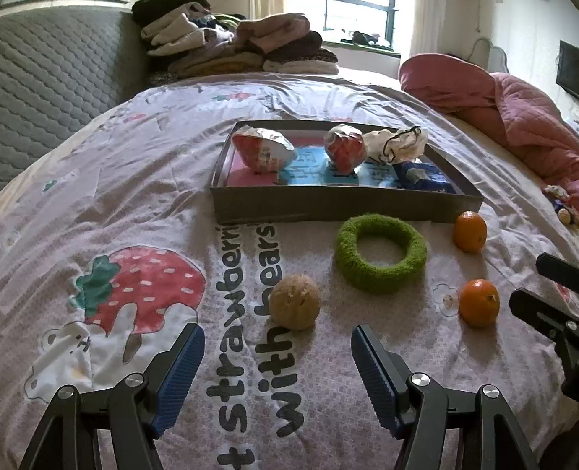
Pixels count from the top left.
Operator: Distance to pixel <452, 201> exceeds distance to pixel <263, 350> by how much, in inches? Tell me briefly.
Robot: 3.7 inches behind.
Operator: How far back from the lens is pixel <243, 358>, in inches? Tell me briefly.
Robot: Maybe 5.5 inches.
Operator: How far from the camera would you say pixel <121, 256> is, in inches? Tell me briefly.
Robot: Around 7.4 inches.
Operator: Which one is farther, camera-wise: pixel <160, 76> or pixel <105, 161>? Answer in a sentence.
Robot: The more distant is pixel <160, 76>.
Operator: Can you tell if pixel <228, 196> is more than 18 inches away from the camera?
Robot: nope
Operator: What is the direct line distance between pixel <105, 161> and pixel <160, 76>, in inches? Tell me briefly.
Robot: Close to 40.7 inches.
